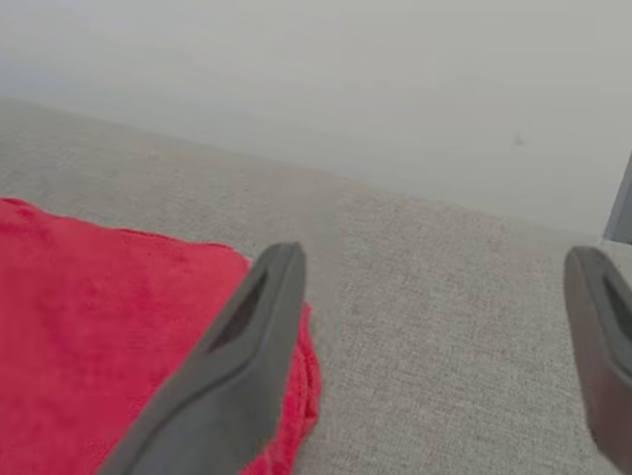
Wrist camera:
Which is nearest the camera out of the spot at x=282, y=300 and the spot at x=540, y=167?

the spot at x=282, y=300

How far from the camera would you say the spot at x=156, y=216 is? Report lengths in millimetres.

around 346 millimeters

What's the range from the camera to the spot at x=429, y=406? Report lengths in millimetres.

around 254 millimeters

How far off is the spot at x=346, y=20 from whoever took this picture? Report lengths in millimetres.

around 516 millimeters

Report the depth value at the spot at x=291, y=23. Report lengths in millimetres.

around 531 millimeters

